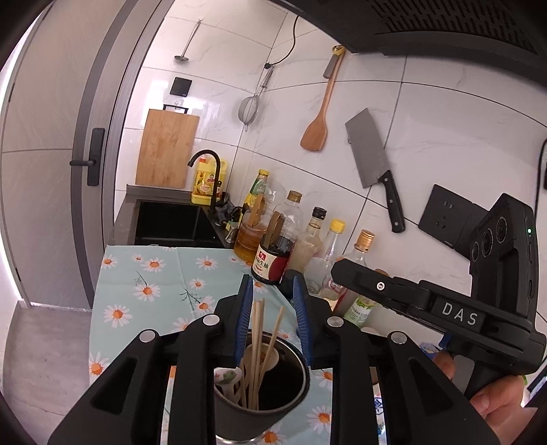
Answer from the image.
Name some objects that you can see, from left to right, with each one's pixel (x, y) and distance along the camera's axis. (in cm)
1. black sink: [161, 224], 91.3 cm
2. wooden cutting board: [168, 138], 82.1 cm
3. yellow plastic jug: [201, 193], 98.0 cm
4. metal ladle: [248, 111], 85.2 cm
5. glass bottle: [258, 187], 69.1 cm
6. glass bottle: [270, 262], 55.4 cm
7. glass bottle: [308, 242], 49.6 cm
8. wooden spatula: [314, 139], 56.1 cm
9. glass bottle: [320, 265], 47.7 cm
10. cleaver knife: [372, 163], 40.8 cm

